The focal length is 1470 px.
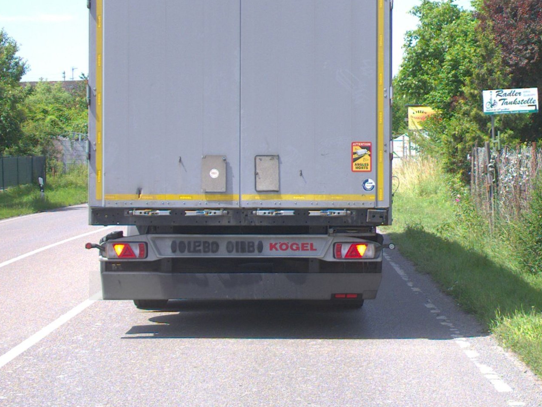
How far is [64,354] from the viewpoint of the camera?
1173cm

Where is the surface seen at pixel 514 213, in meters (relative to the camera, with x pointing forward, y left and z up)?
(25.35, -4.23, -0.17)

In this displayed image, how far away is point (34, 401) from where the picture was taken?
941 cm

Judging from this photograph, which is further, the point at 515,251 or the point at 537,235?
the point at 515,251

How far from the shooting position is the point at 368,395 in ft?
31.9

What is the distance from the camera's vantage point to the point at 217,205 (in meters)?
12.1

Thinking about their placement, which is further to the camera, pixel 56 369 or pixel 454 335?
pixel 454 335

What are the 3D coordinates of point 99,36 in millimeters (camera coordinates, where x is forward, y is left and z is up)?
(11936, 1390, 1348)

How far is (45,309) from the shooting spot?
15.1 m

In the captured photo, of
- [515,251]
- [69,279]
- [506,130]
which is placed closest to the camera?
[69,279]

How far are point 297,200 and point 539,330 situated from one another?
2.22m

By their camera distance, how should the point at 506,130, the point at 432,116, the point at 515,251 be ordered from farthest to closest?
the point at 432,116 > the point at 506,130 > the point at 515,251

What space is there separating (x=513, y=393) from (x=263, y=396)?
1693mm

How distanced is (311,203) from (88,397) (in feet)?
10.3

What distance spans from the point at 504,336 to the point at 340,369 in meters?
2.29

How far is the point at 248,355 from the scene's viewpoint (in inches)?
456

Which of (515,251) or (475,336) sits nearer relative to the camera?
(475,336)

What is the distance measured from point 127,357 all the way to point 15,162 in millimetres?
42142

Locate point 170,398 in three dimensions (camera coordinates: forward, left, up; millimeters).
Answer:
(9641, 655, -1264)

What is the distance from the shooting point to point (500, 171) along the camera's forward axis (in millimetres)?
26823

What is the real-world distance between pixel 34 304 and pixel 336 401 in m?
6.83

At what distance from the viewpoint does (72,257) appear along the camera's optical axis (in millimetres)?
23076

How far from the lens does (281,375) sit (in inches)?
413
